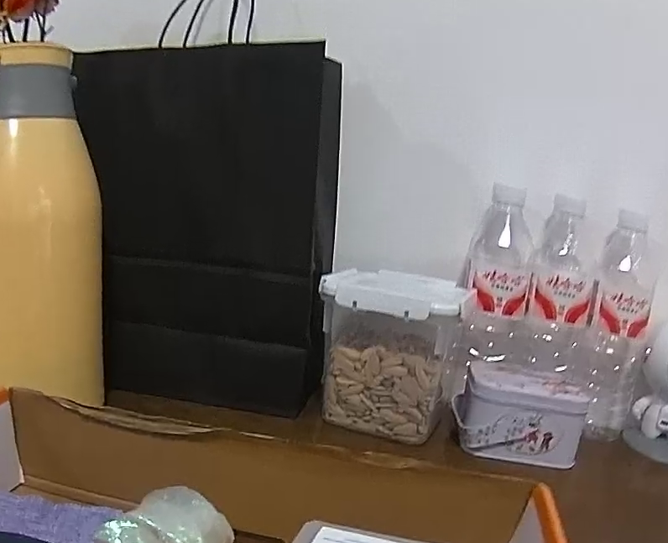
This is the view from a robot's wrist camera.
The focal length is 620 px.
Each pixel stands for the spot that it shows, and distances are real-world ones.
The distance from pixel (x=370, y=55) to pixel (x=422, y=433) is 14.4in.
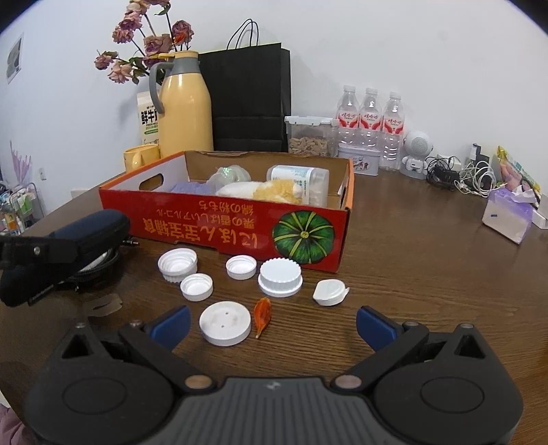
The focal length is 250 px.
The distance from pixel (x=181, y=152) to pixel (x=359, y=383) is 19.8in.
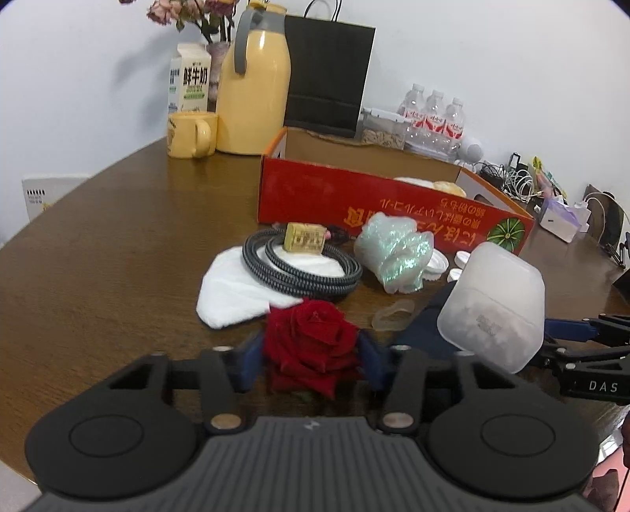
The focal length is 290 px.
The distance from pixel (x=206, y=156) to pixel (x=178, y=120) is 3.5in.
